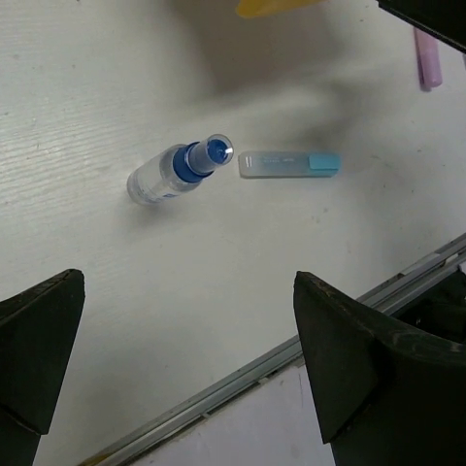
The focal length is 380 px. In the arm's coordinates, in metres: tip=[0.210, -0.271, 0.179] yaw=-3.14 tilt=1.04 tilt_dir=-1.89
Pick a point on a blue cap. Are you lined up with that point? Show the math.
Blue cap: pixel (325, 165)
Where the gripper would land if it went straight down: (92, 272)
Offset right in the picture ≈ 0.227 m
Offset up in the picture ≈ 0.109 m
Picture right, in the arm's axes = (cos(yaw), sin(yaw)) = (cos(-3.14), sin(-3.14)) = (-1.000, -0.002)
Picture up, in the arm's axes = (-sin(yaw), cos(yaw)) = (0.002, -1.000)
Move = offset right · picture right + offset up · picture up = 0.227 · (-1.000, -0.002) + 0.109 · (0.002, -1.000) = (-0.227, -0.109) m
Target = tip + move = (0.210, -0.271) + (-0.227, -0.109) = (-0.017, -0.380) m
Length of the move = √((-0.227)² + (-0.109)²) = 0.252 m
Lined up (within 0.02 m)? 0.252 ≥ 0.02, so no
